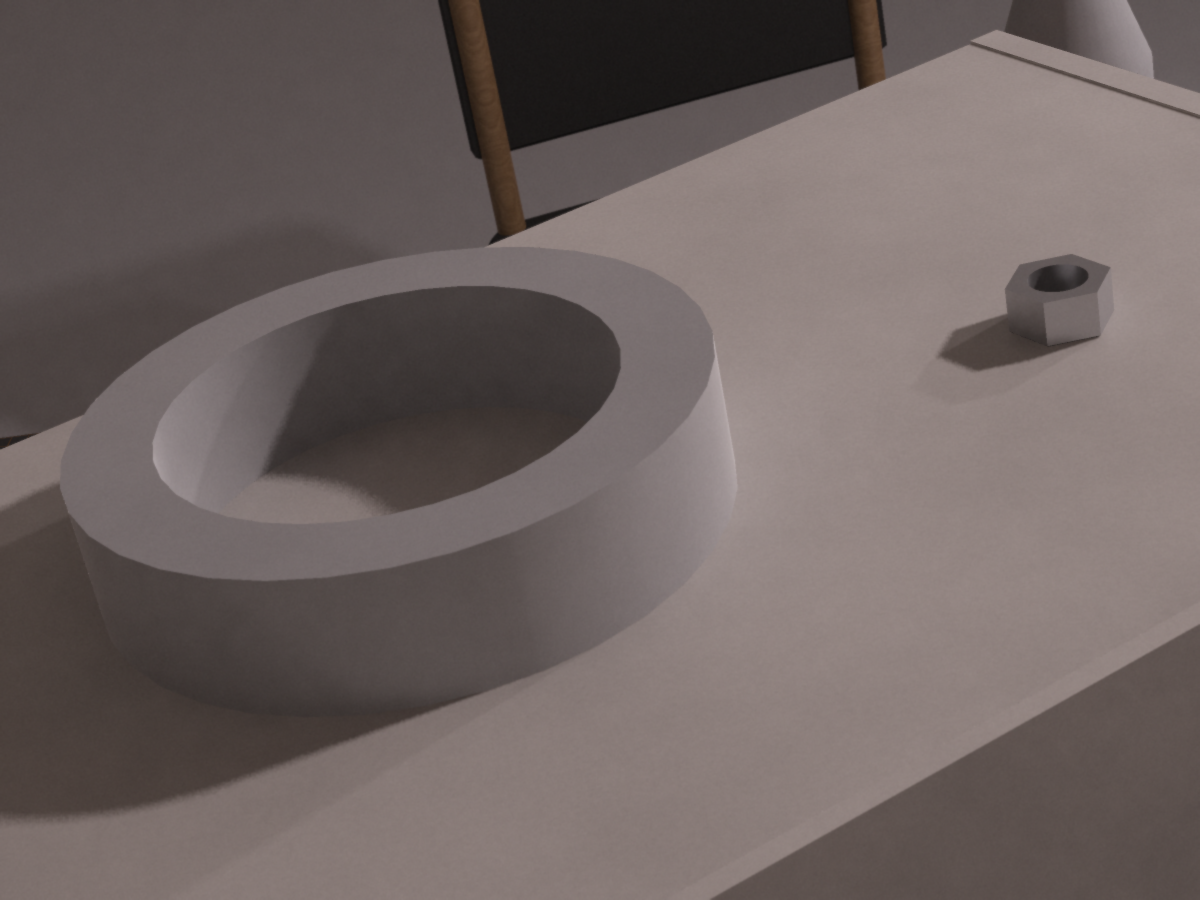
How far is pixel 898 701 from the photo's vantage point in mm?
338

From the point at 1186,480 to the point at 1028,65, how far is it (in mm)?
176

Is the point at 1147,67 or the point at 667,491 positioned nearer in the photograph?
the point at 667,491

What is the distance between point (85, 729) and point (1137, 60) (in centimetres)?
65.1

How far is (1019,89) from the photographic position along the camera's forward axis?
0.517 meters

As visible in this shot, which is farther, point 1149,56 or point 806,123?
point 1149,56

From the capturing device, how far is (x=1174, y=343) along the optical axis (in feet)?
1.349

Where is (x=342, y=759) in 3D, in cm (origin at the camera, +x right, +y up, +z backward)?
(-3.7, -4.4, -35.0)

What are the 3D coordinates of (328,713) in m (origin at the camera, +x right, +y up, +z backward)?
(-0.040, -0.038, -0.359)

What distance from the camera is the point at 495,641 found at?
0.355m

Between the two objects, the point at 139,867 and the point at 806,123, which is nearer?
the point at 139,867

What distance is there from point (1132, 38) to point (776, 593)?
0.610m

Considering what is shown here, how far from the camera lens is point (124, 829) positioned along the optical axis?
0.344 metres

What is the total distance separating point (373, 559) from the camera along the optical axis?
1.144 feet

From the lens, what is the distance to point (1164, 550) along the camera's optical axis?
0.359 m

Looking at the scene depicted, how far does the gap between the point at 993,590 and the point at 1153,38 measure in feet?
11.526

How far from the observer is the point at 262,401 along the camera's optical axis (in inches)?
16.68
